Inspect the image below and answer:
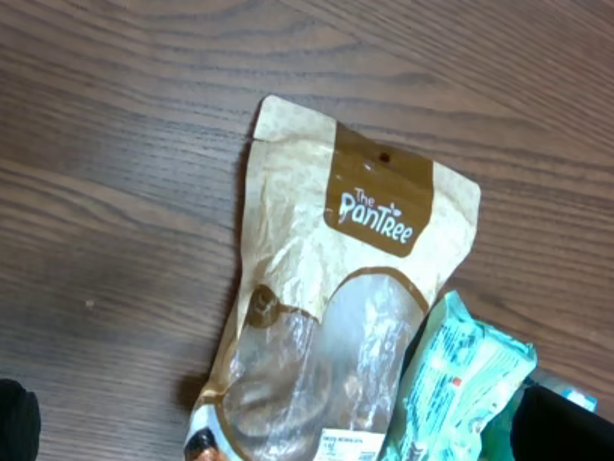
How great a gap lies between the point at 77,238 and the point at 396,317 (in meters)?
0.184

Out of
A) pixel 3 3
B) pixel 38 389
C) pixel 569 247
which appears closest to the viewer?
pixel 3 3

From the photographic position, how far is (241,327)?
0.840ft

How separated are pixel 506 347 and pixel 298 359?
138 millimetres

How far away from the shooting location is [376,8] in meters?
0.287

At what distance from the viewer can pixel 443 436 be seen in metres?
0.308

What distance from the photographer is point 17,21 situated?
0.220 metres

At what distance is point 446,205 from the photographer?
11.81 inches

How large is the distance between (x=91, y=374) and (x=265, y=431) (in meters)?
0.098

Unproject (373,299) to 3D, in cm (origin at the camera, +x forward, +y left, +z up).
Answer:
(28.4, -3.8, -3.9)

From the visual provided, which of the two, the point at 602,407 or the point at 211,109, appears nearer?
the point at 211,109

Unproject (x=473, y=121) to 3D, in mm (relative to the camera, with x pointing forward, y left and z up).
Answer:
(321, -105, 69)

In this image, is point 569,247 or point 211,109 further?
point 569,247

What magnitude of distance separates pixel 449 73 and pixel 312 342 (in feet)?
0.607

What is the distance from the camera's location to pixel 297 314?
251 millimetres

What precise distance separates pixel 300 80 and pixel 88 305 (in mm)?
168

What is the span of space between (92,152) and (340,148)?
0.429 feet

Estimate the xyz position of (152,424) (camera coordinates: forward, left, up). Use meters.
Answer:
(0.268, 0.087, -0.109)

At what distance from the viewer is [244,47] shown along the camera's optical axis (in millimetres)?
261

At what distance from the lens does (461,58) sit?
0.311 meters

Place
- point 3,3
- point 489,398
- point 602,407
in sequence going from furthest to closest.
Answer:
point 602,407 → point 489,398 → point 3,3

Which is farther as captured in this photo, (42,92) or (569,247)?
(569,247)

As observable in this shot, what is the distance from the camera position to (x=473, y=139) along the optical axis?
322 millimetres
